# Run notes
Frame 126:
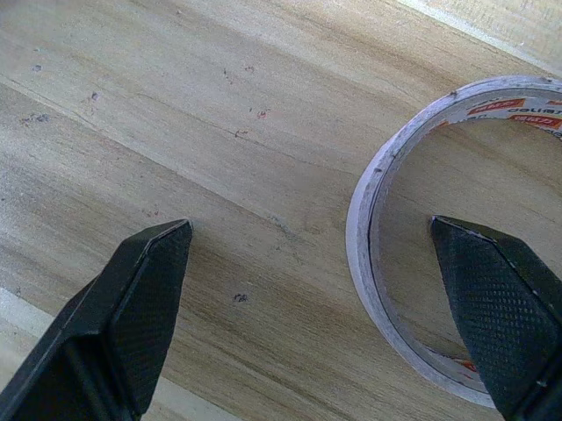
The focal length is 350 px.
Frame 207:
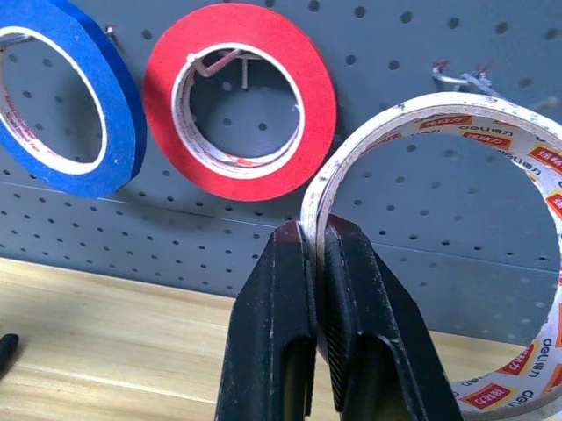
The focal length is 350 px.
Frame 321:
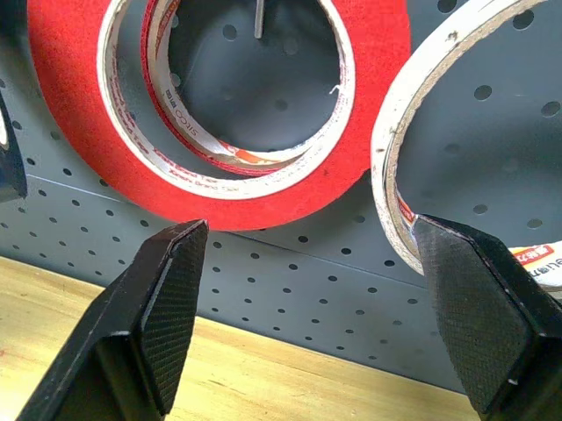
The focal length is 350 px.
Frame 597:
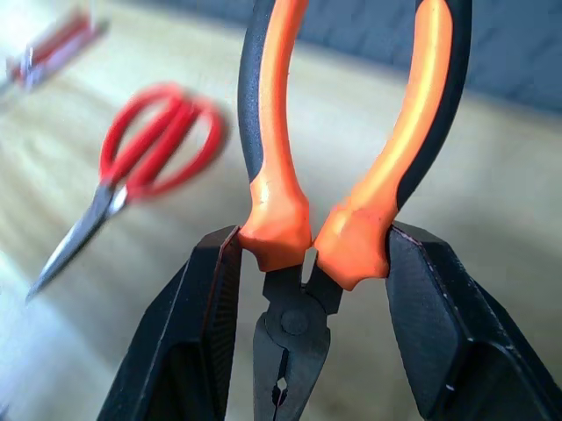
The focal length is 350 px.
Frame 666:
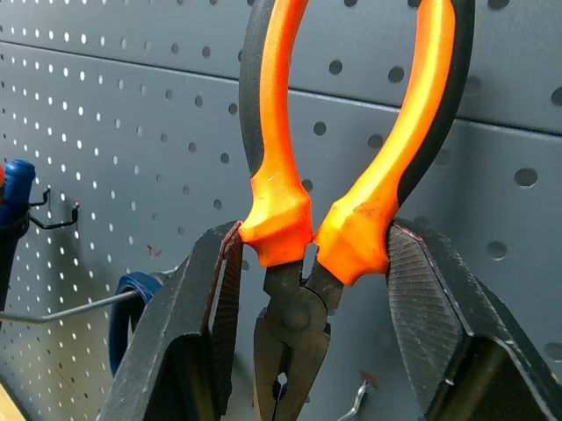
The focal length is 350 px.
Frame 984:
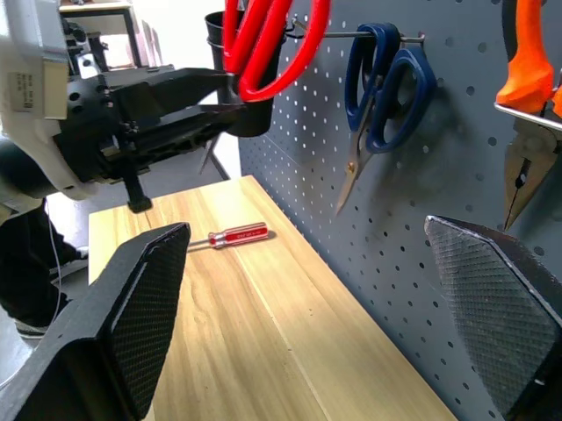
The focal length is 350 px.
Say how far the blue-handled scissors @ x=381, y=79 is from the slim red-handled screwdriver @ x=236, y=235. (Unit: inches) around 13.0 inches
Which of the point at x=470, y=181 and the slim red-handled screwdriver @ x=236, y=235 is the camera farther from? the slim red-handled screwdriver @ x=236, y=235
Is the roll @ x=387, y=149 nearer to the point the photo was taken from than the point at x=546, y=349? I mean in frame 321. nope
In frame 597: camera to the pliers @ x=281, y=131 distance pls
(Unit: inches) around 3.5 inches
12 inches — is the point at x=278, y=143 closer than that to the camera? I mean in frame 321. yep
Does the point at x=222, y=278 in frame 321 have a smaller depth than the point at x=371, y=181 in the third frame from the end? nope
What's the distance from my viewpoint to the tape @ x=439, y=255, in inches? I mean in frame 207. around 11.7 inches
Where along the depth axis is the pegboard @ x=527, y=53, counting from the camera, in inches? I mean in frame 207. around 7.8 inches
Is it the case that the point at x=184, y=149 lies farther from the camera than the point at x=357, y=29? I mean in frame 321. yep
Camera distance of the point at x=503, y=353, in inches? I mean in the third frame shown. around 2.5 inches
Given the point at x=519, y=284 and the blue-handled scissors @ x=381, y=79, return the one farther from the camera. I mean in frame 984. the blue-handled scissors @ x=381, y=79
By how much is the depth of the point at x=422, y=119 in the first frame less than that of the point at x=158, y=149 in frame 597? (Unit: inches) 5.7 inches
